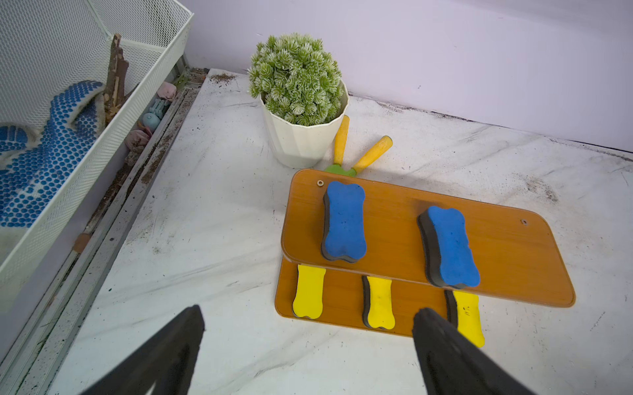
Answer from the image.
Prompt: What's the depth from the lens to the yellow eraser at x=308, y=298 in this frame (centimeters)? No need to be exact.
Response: 29cm

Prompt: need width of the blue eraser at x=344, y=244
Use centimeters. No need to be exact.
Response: 4cm

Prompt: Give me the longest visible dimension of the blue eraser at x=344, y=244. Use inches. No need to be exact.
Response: 3in

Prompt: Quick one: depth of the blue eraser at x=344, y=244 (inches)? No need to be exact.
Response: 8in

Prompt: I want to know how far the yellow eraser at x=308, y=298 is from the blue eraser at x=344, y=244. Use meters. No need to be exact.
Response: 0.14m

